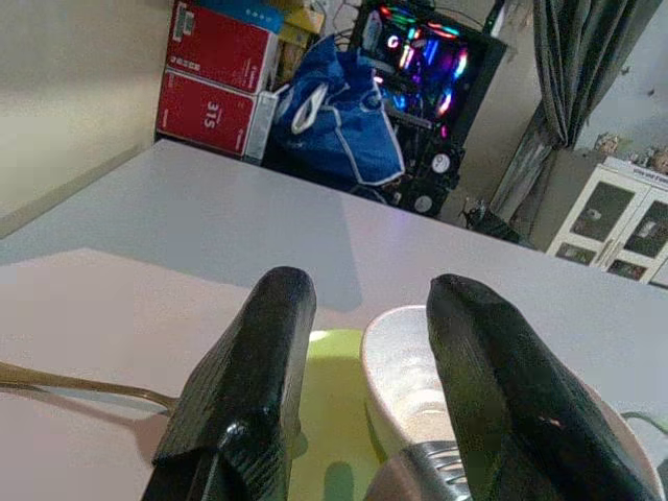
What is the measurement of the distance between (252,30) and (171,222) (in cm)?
42.9

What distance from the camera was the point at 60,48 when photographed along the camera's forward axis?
1.322 ft

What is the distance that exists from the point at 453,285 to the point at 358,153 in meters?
0.793

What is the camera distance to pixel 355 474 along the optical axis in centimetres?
22.6

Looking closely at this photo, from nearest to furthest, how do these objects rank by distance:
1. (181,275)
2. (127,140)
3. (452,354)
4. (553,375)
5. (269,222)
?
1. (553,375)
2. (452,354)
3. (181,275)
4. (269,222)
5. (127,140)

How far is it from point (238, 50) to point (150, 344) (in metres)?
0.591

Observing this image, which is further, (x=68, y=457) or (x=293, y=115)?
(x=293, y=115)

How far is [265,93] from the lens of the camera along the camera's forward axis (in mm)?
777

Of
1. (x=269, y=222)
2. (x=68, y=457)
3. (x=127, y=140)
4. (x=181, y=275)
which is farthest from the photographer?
(x=127, y=140)

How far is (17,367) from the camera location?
230mm

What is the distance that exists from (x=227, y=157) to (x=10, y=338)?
0.578m

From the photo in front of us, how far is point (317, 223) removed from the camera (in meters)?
0.580

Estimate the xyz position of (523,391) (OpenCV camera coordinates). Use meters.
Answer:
(0.028, 0.021, 0.062)

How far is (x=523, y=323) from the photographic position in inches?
3.02

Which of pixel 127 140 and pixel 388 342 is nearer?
pixel 388 342

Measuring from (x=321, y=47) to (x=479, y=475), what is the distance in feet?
2.939

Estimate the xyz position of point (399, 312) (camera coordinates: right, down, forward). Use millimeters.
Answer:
(41, 40, 273)

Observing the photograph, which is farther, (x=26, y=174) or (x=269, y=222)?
(x=269, y=222)

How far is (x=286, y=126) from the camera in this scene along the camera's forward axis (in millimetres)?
811

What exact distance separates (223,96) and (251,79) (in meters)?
0.056

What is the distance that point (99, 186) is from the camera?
460 millimetres

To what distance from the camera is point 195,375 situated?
6.8 cm

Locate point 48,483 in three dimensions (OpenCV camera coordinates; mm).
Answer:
(-128, 104, 188)
